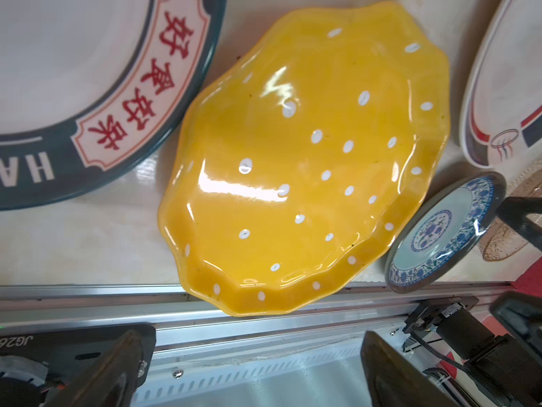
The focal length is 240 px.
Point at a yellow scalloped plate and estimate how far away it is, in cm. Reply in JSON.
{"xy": [315, 134], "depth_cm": 14.5}
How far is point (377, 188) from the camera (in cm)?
19.2
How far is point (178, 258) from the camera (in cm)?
13.3
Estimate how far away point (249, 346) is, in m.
0.258
